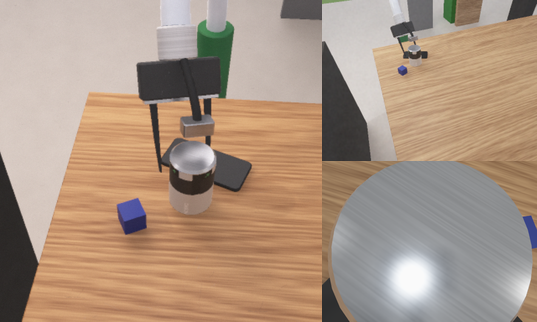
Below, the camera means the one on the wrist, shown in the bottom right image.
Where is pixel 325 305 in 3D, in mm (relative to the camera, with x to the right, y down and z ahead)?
(-111, 69, 113)

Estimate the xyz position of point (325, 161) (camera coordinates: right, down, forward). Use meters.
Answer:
(-0.157, -0.121, 0.165)

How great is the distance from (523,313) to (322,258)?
259 millimetres

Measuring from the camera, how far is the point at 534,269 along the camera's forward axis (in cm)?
15.6

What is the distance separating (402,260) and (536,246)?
15.1 centimetres

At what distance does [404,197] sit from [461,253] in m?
0.028

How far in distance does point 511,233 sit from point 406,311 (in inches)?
1.68

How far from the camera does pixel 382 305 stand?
3.0 cm

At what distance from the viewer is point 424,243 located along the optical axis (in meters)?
0.036

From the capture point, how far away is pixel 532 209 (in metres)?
0.180

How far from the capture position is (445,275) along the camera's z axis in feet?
0.111

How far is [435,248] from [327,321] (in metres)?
0.154

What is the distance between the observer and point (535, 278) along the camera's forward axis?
6.01 inches

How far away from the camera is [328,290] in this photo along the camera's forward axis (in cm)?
11.6

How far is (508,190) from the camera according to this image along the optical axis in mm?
185

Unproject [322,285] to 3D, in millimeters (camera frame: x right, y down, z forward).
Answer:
(-119, 49, 117)

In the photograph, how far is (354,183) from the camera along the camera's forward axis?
6.30 inches
